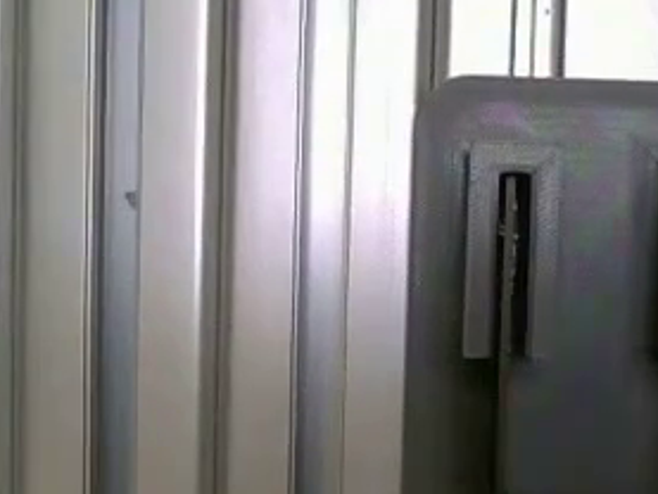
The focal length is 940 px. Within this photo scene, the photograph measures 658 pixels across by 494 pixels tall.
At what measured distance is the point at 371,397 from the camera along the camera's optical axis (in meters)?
0.180

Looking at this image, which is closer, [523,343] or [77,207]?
[523,343]

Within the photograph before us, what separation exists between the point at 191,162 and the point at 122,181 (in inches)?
0.57

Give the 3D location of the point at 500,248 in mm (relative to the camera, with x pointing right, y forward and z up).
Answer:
(28, 150, 0)

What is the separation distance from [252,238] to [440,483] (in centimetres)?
5.9

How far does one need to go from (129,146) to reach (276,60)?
1.31 inches

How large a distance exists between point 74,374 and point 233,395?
32mm

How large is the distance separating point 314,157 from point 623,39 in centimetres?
6.4

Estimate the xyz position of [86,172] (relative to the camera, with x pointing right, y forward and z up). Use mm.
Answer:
(-46, 189, 14)

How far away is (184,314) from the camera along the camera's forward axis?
0.612ft

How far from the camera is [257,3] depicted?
0.186 m

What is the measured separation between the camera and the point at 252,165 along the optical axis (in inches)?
7.33

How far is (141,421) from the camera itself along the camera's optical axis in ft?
0.613

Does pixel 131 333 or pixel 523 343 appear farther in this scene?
pixel 131 333

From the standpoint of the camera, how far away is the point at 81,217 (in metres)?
0.190

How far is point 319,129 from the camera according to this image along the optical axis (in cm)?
18.5

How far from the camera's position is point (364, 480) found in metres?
0.180

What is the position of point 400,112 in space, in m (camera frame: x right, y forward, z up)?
(0.014, 0.181, 0.026)

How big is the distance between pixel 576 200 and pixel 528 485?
0.054 meters

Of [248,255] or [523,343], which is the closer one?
[523,343]

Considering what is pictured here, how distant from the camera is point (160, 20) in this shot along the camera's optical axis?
188 mm
